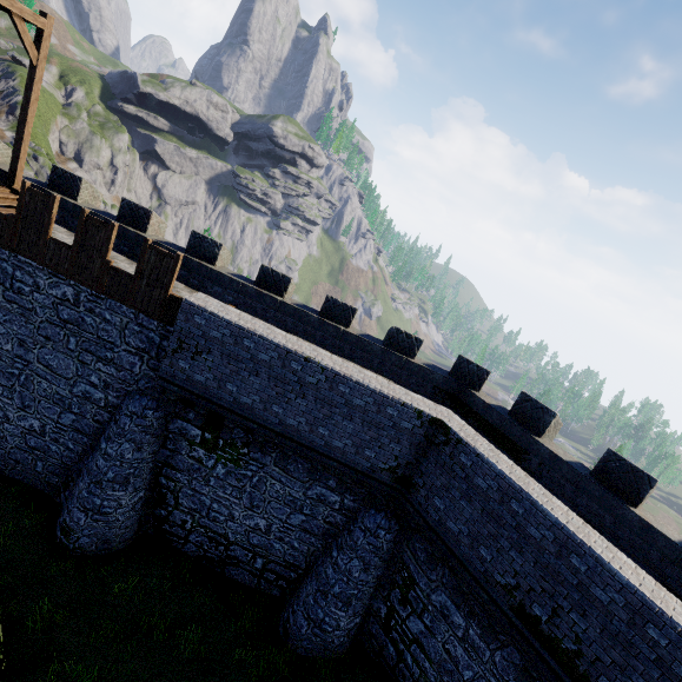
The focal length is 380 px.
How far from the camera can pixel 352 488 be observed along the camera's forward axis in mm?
12233

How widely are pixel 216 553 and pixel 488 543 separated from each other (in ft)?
31.0

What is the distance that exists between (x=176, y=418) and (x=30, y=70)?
12865 millimetres

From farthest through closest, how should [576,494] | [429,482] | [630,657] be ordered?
[576,494] → [429,482] → [630,657]

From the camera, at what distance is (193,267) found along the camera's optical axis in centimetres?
1479

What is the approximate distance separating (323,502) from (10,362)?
1128 cm

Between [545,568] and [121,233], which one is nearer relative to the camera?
[545,568]

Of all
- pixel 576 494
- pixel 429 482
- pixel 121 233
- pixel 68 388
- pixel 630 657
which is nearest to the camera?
pixel 630 657

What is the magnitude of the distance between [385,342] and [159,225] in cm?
1035

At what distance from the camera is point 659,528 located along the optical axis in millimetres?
10025

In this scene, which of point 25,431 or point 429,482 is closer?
point 429,482

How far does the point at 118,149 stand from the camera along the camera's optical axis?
7321 cm

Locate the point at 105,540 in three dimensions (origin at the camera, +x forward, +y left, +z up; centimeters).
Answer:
(1237, 734, -623)

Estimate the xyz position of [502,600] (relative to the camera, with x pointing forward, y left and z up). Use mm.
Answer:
(8938, -3814, -6071)

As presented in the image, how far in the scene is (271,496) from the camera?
12.8m

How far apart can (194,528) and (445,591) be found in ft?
28.0

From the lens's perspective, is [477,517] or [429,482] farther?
[429,482]

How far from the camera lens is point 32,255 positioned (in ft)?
38.4

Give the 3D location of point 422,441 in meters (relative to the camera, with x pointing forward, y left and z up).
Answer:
(10.91, -2.38, -2.89)

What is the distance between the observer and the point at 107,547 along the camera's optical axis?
12507 millimetres

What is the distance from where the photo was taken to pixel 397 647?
11494 millimetres

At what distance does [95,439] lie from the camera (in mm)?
13151

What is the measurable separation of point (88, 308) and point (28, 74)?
28.3 feet
